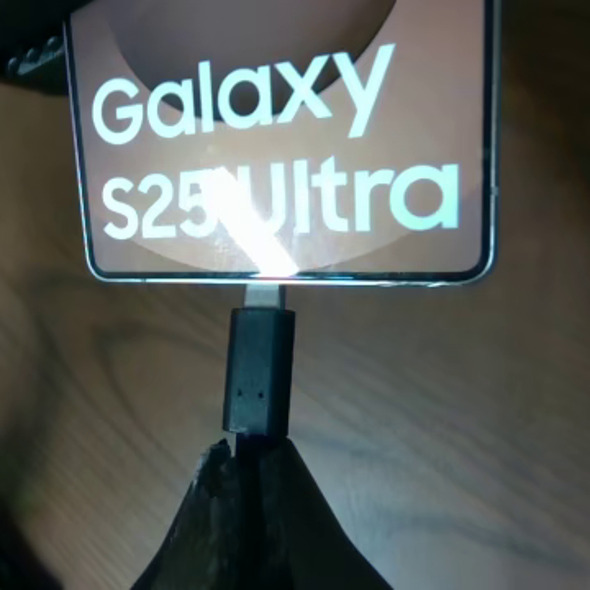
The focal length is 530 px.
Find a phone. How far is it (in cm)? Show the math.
Pixel: (284, 117)
Edge pixels: (76, 142), (495, 142)
Apparent size = 495 - 76 = 419 px
Physical size ≈ 7.5 cm
Distance = focal length × physical size / apparent size = 530 × 7.5 / 419 = 9.5 cm
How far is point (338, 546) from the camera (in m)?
0.061
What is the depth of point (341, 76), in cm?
8.3
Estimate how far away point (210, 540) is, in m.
0.062
